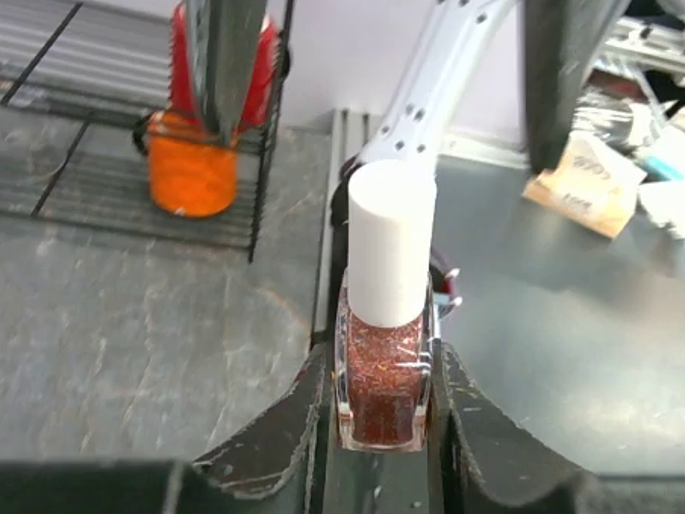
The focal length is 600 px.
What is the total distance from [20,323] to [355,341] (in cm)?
49.8

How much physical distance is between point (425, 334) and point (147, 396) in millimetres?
436

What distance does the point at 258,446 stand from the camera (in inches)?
3.49

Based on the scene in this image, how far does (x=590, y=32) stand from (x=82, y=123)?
0.706 m

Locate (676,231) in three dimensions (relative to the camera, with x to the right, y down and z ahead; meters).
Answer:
(0.471, -0.037, 0.798)

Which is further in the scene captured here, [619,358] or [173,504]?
[619,358]

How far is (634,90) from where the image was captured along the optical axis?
1046 mm

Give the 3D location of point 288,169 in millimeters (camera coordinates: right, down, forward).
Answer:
(-64, -107, 741)

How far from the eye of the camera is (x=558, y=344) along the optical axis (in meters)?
0.631

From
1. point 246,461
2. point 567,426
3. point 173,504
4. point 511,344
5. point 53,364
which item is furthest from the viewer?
point 511,344

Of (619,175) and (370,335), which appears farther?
(619,175)

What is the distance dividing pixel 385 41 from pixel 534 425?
0.504 metres

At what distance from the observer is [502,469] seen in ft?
0.265

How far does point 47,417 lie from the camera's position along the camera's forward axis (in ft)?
1.581

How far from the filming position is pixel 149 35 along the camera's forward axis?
0.769 metres

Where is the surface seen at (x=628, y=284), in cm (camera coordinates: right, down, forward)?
(36.2, 3.4, 72.2)

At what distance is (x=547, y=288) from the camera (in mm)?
687

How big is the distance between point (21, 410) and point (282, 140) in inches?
17.19

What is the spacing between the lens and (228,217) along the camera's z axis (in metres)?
0.660

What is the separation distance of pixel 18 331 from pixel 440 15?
1.429 ft

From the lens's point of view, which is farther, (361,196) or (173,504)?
(361,196)

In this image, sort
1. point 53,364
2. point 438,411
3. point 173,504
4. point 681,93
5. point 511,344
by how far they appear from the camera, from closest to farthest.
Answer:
point 173,504 → point 438,411 → point 53,364 → point 511,344 → point 681,93

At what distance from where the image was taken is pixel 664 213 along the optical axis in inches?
31.86
